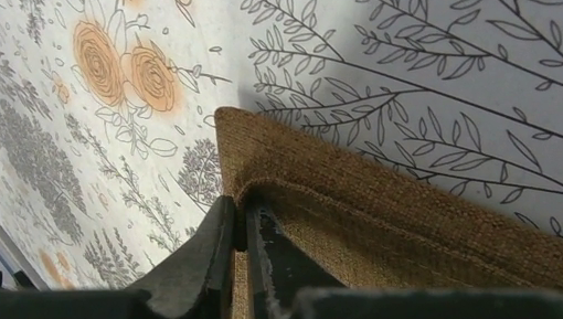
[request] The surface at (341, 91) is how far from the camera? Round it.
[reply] 0.12 meters.
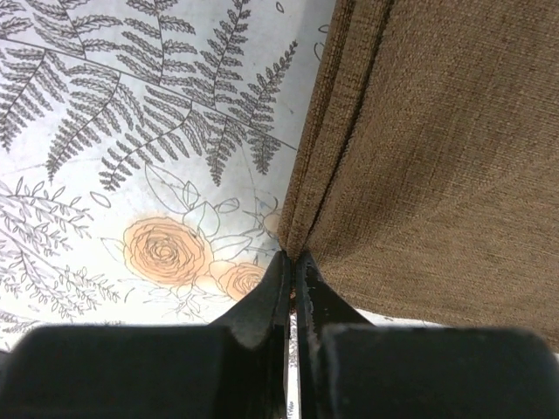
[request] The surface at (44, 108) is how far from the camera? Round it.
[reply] 0.14 meters.
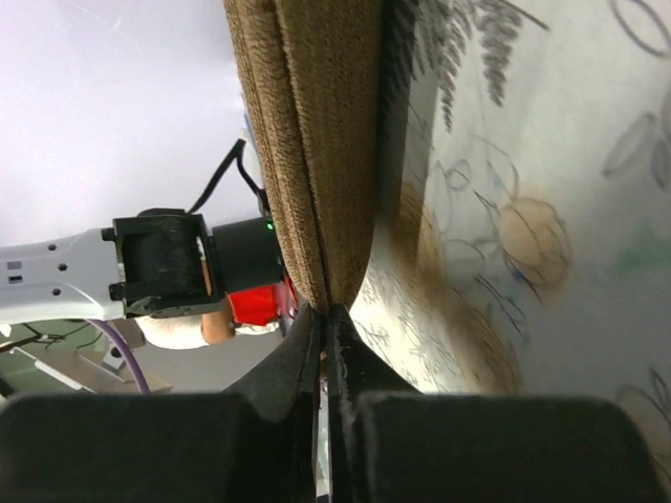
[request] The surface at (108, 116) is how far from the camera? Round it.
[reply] 0.58 meters.
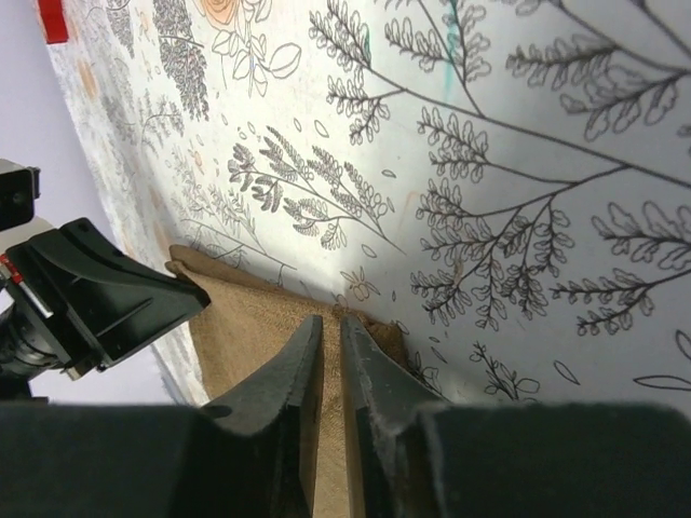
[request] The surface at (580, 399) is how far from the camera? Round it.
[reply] 0.09 meters.
